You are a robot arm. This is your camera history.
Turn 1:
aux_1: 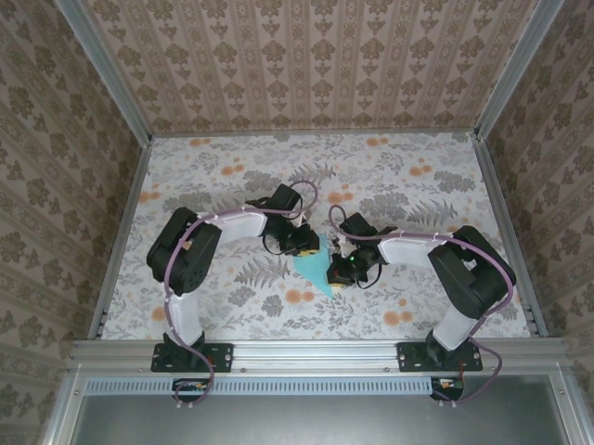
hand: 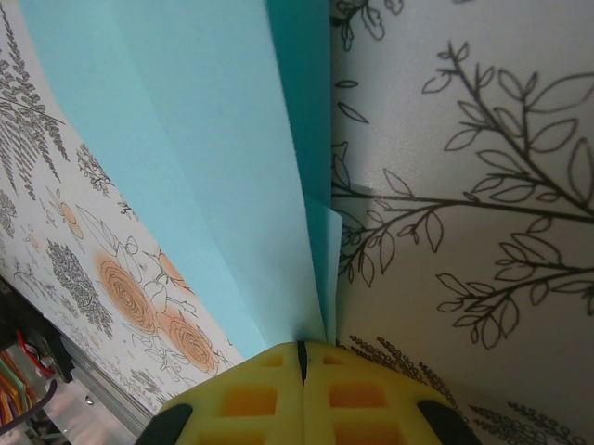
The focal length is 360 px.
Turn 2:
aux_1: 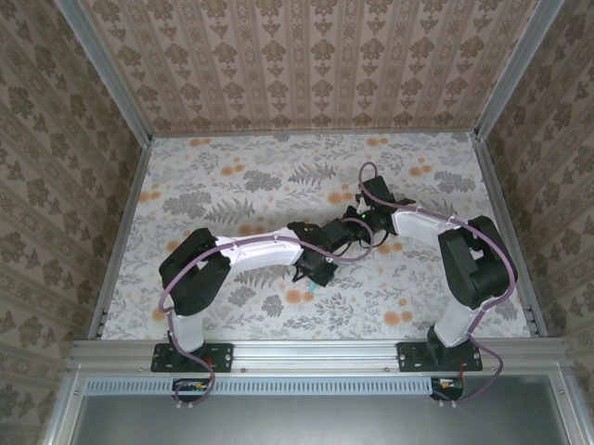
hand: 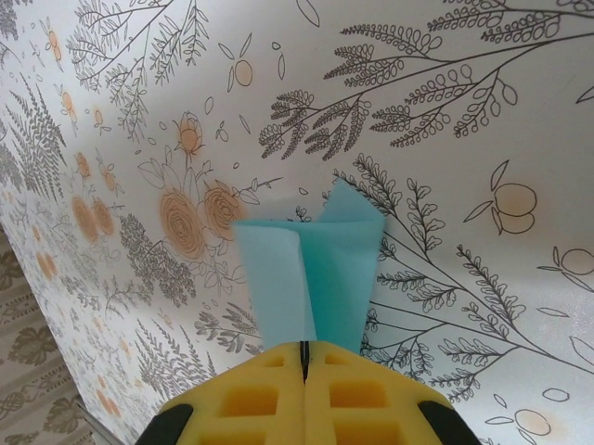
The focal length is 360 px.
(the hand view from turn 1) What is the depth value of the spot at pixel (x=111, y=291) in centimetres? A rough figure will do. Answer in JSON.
{"result_cm": 17}
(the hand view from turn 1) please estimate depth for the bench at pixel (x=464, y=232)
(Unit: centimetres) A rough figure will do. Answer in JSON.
{"result_cm": 6}
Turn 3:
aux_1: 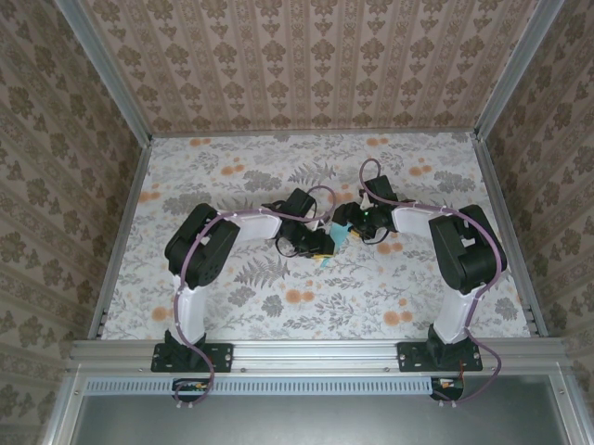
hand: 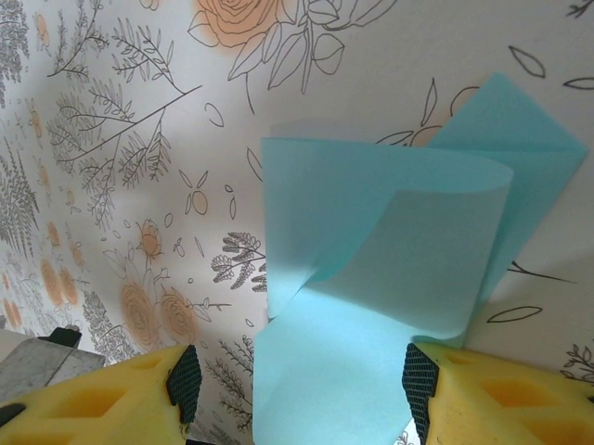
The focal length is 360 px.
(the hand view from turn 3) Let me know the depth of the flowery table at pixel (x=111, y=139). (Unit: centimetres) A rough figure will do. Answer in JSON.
{"result_cm": 17}
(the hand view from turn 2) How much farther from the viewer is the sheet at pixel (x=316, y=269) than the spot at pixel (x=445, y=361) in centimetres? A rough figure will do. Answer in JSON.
{"result_cm": 2}
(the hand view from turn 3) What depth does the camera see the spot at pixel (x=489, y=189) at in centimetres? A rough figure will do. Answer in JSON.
{"result_cm": 7}
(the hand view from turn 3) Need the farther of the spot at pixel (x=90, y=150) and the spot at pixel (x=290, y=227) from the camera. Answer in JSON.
{"result": "spot at pixel (x=90, y=150)"}
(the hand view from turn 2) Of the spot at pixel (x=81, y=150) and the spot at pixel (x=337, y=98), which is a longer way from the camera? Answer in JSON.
{"result": "spot at pixel (x=81, y=150)"}
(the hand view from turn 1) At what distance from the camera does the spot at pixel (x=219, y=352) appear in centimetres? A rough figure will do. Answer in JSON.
{"result_cm": 13}
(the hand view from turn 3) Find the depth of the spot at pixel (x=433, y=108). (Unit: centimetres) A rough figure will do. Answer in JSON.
{"result_cm": 8}
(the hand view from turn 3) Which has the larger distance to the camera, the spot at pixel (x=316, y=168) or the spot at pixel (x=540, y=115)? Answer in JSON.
{"result": "spot at pixel (x=316, y=168)"}
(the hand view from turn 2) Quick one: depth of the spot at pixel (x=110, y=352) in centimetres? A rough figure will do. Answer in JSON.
{"result_cm": 39}
